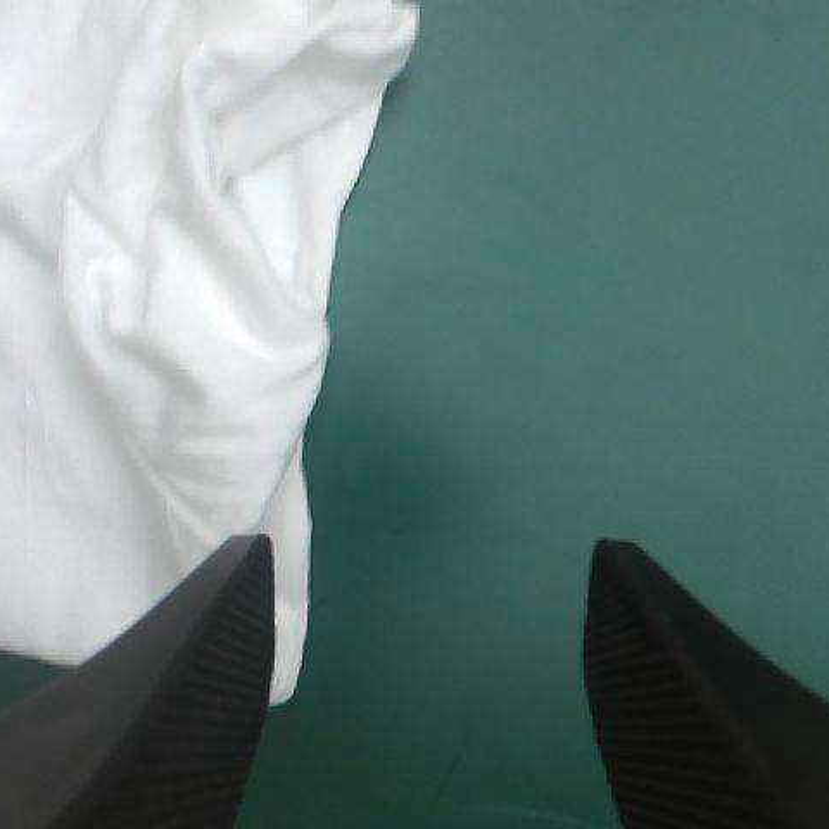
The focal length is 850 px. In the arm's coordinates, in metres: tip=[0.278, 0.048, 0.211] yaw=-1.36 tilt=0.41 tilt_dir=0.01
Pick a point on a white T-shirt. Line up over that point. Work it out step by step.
White T-shirt: pixel (111, 180)
Where the gripper would land: (386, 501)
Error right in the picture ≈ -0.080 m
Error up in the picture ≈ 0.090 m
Picture right, in the arm's axes = (cos(yaw), sin(yaw)) = (cos(-1.36), sin(-1.36)) = (0.209, -0.978)
Picture up, in the arm's axes = (-sin(yaw), cos(yaw)) = (0.978, 0.209)
Move = error right × picture right + error up × picture up = -0.080 × (0.209, -0.978) + 0.090 × (0.978, 0.209) = (0.071, 0.097) m
New position = tip + move = (0.278, 0.048) + (0.071, 0.097) = (0.349, 0.145) m
Distance to move = √(0.071² + 0.097²) = 0.120 m
Already lined up (within 0.02 m)? 0.120 ≥ 0.02, so no
